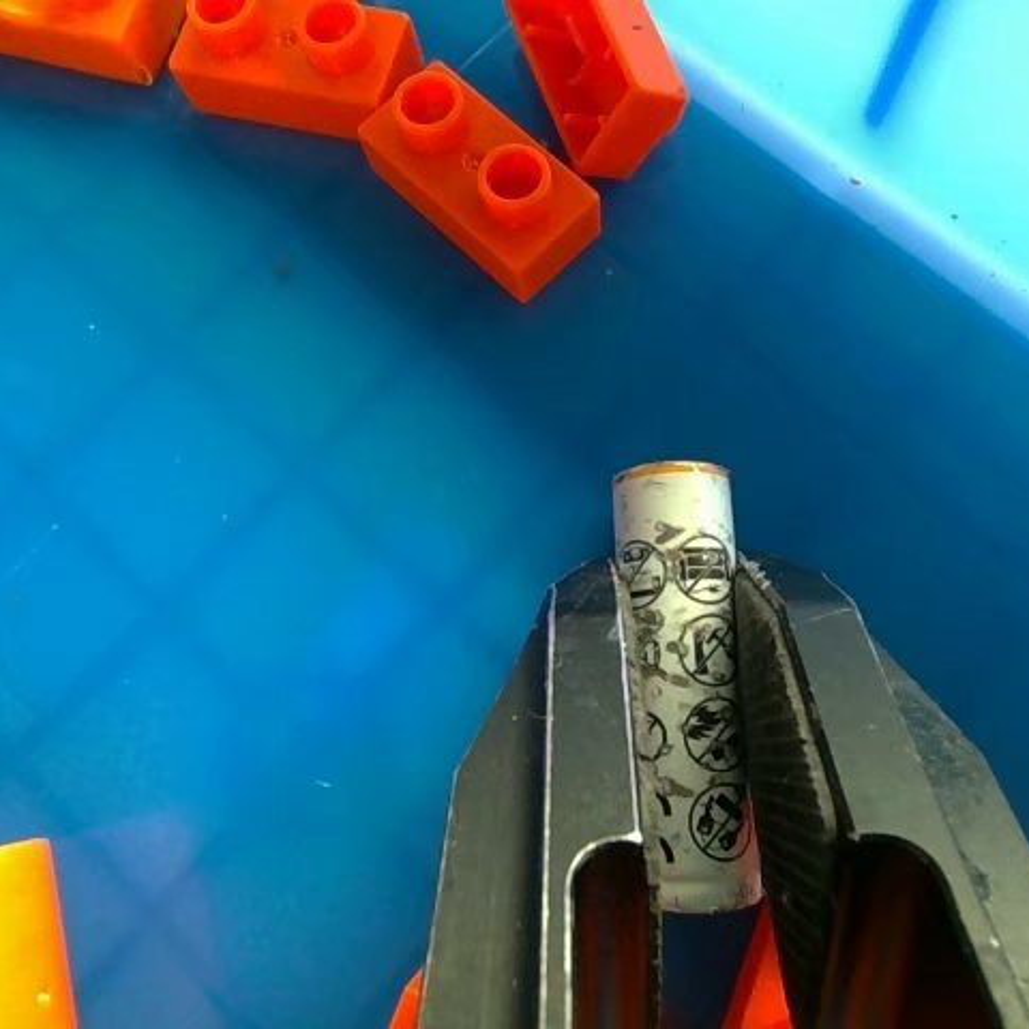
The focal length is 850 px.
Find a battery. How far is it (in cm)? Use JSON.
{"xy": [682, 678], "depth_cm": 8.8}
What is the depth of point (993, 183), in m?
0.11
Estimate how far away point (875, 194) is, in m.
0.11
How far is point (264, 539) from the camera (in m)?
0.10
